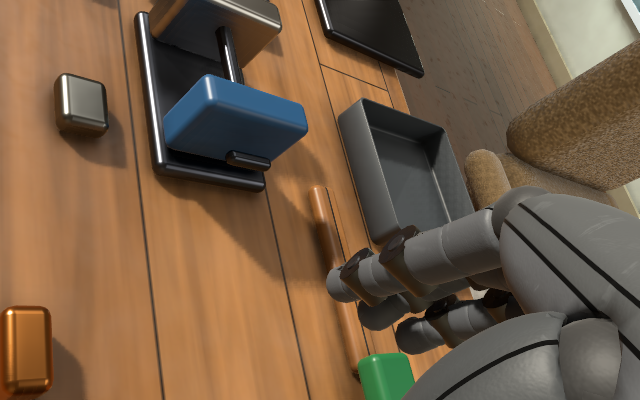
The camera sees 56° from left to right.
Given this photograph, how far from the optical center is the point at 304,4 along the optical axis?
2.732ft

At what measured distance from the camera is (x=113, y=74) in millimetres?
540

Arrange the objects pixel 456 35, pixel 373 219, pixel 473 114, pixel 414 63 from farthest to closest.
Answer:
pixel 456 35 > pixel 473 114 > pixel 414 63 > pixel 373 219

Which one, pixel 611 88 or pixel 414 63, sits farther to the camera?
pixel 611 88

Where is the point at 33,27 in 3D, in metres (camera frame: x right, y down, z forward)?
(-0.239, -0.144, 0.504)

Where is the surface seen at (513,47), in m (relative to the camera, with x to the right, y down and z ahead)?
(1.461, -1.151, 4.560)

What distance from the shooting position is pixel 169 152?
1.701ft

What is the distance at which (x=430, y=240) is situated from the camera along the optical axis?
0.138m

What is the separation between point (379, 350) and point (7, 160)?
38.2 cm

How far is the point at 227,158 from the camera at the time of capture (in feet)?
1.642

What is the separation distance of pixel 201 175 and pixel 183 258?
0.079 meters

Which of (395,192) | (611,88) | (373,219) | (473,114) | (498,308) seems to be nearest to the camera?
(498,308)

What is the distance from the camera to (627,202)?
4.359m

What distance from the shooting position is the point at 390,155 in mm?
797

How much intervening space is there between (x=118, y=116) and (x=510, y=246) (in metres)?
0.474

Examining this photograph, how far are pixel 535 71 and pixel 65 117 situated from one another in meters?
4.690

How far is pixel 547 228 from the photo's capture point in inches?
3.86

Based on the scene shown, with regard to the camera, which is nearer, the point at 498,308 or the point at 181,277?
the point at 498,308

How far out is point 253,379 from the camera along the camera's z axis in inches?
19.40

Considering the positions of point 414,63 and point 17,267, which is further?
point 414,63

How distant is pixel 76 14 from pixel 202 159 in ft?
0.567

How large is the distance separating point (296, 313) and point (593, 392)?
497 millimetres

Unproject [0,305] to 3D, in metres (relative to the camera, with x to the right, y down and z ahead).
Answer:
(-0.205, 0.068, 0.387)
